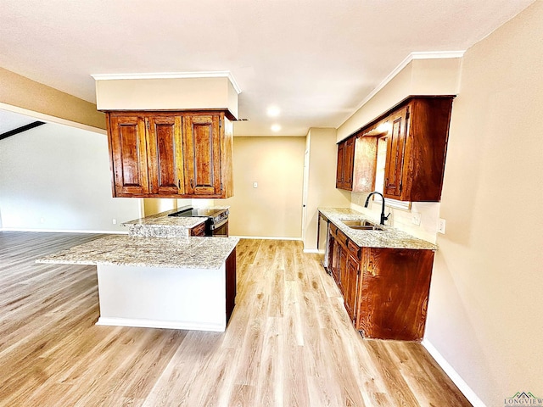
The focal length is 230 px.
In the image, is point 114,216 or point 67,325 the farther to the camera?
point 114,216

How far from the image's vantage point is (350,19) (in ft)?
4.53

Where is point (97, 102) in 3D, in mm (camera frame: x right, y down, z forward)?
(-1753, -1025, 2303)

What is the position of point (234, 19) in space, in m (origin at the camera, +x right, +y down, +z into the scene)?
(-0.23, -1.13, 1.40)

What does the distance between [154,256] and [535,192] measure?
2.51 metres

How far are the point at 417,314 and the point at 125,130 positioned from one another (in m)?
3.39

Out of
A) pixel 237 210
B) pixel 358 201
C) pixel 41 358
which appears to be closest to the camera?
pixel 41 358

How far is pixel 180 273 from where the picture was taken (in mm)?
2207

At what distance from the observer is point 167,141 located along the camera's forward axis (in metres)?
2.40

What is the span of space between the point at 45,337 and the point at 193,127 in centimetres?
241

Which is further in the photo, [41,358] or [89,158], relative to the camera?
[89,158]

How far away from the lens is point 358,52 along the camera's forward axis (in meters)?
1.76

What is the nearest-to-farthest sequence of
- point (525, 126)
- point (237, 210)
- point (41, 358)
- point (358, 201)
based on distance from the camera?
point (525, 126)
point (41, 358)
point (358, 201)
point (237, 210)

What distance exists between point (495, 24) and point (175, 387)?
10.5ft

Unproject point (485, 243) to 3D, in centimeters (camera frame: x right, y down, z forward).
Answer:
(140, 26, 149)

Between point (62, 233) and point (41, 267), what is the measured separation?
269cm

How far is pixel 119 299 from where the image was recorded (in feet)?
7.57

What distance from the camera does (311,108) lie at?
10.4 ft

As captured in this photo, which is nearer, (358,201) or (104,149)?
(358,201)

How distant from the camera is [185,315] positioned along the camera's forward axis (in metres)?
2.27

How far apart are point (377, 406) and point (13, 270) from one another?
515 centimetres

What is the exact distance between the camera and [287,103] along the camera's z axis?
2959mm

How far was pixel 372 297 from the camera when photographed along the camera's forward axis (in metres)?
2.10
